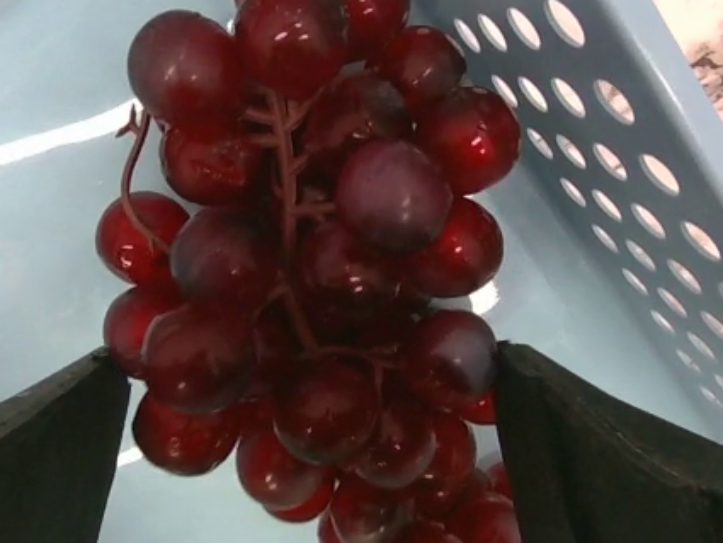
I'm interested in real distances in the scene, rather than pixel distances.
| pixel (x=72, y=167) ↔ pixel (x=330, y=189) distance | 0.076 metres |
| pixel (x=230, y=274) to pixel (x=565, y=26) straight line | 0.068 metres |
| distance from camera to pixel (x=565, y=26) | 0.102 metres |
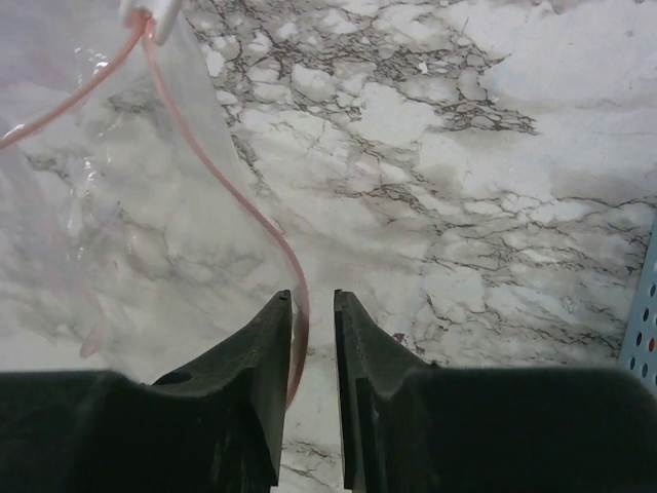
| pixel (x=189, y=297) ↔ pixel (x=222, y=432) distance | 0.293 metres |
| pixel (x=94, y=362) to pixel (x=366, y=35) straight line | 0.363 metres |
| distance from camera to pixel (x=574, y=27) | 0.265 metres |
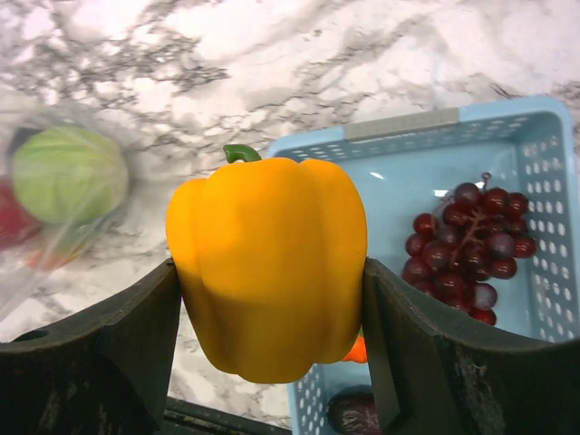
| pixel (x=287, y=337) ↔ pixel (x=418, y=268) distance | 0.180 metres |
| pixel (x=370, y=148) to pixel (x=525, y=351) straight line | 0.269 metres |
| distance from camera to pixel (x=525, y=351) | 0.045 metres |
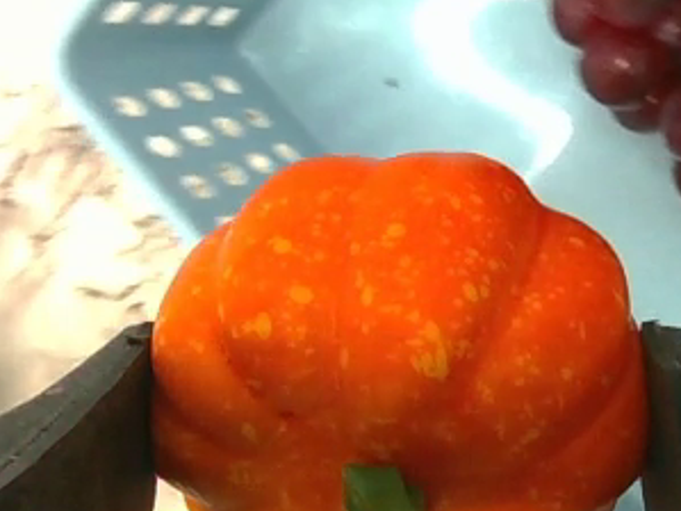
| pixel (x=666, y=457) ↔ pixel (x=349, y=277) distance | 0.049 metres |
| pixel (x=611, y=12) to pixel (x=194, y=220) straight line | 0.119 metres |
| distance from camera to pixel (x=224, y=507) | 0.130 metres |
